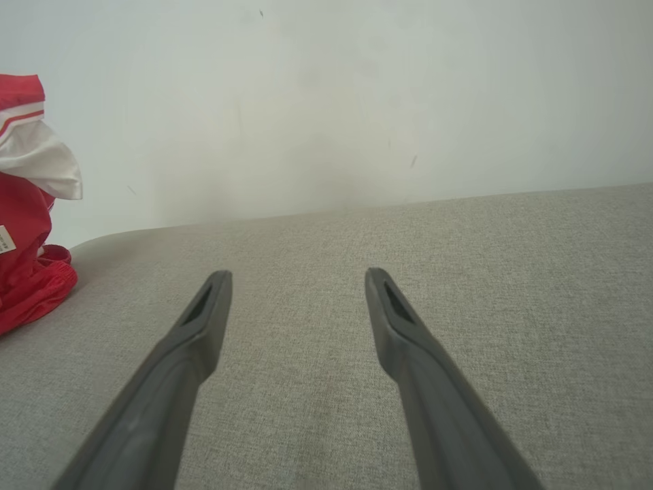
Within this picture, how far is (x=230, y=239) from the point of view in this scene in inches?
15.22

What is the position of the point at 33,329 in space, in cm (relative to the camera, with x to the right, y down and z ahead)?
(-29.5, 8.5, 31.5)

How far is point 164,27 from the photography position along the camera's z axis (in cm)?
48.5

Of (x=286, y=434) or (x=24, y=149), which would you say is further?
(x=24, y=149)

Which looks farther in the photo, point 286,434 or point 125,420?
point 286,434

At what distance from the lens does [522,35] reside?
39.1 cm

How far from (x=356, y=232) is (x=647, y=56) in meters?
0.39

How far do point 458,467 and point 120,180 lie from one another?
771mm

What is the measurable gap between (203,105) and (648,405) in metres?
0.60

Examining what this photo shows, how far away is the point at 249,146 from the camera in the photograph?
551mm

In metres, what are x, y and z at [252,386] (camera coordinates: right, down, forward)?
(-0.045, 0.087, 0.202)

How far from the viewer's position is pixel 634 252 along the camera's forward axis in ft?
0.76

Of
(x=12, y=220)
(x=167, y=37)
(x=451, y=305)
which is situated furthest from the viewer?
(x=167, y=37)

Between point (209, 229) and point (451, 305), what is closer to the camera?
point (451, 305)

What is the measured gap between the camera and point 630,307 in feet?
0.63

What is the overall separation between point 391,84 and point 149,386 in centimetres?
47.5

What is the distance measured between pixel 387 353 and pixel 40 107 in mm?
383

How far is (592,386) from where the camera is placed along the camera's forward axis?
0.529ft

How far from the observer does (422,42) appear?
41.9 centimetres

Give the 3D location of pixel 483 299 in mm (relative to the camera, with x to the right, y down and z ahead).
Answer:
(102, 35, 221)

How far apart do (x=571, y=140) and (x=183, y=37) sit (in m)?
0.56

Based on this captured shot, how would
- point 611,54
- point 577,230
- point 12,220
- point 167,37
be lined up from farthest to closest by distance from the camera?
point 167,37, point 611,54, point 12,220, point 577,230

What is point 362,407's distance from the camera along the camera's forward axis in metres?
0.18
